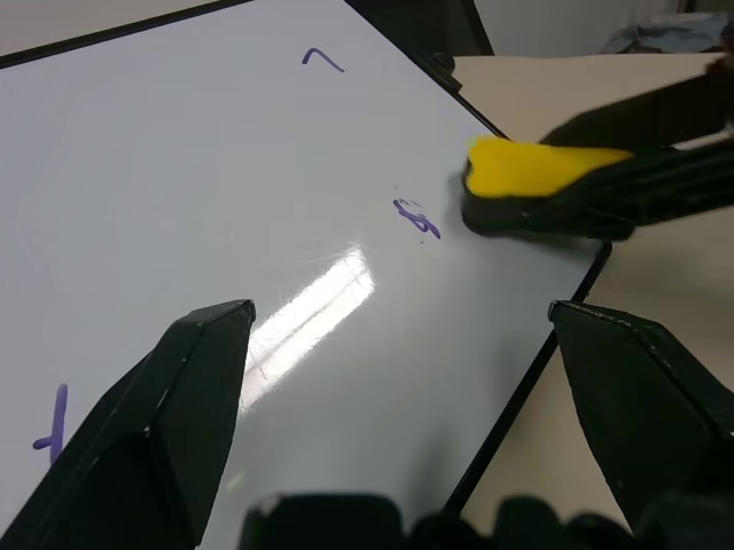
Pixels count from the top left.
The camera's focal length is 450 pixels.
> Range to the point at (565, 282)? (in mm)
204 millimetres
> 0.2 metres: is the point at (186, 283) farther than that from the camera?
no
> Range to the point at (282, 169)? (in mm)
184 millimetres
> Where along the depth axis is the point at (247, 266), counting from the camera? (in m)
0.156 metres
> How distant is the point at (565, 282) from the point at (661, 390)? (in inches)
5.7 inches
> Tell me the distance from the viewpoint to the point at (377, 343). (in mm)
159 millimetres
